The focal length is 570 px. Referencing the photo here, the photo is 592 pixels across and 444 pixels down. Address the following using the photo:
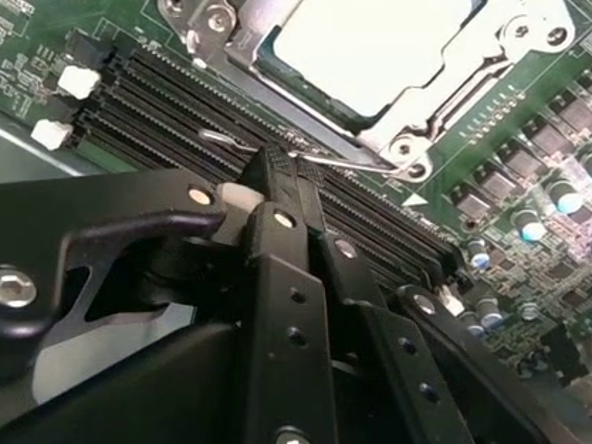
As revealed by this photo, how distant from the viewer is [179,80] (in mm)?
166

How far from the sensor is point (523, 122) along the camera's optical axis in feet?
0.600

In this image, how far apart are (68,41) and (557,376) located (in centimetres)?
21.8

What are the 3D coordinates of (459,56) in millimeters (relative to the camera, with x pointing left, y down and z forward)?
(-46, -47, 162)

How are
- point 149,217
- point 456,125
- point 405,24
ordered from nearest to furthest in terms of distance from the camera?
point 149,217 → point 405,24 → point 456,125

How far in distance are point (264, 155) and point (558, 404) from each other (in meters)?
0.170

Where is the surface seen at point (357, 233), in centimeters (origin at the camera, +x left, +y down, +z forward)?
(-2.1, 0.4, 20.6)

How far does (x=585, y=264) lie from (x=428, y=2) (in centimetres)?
12.4

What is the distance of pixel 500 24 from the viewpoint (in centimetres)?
15.7

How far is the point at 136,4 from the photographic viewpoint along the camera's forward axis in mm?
156

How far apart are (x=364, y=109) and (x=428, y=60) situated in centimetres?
2.2

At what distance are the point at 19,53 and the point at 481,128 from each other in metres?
0.146

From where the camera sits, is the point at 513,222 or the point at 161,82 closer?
the point at 161,82

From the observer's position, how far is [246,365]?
0.075 metres

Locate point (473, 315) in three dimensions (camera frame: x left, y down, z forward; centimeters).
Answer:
(-7.0, 3.7, 23.0)

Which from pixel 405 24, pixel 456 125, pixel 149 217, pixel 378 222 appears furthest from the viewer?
pixel 378 222

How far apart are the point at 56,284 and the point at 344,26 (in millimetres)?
112

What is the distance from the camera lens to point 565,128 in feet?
0.601

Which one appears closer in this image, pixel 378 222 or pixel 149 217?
pixel 149 217

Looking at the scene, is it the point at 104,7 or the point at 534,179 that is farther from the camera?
the point at 534,179

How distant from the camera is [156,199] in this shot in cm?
10.0

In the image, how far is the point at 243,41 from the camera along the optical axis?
0.157 metres

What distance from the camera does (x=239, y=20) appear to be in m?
0.155
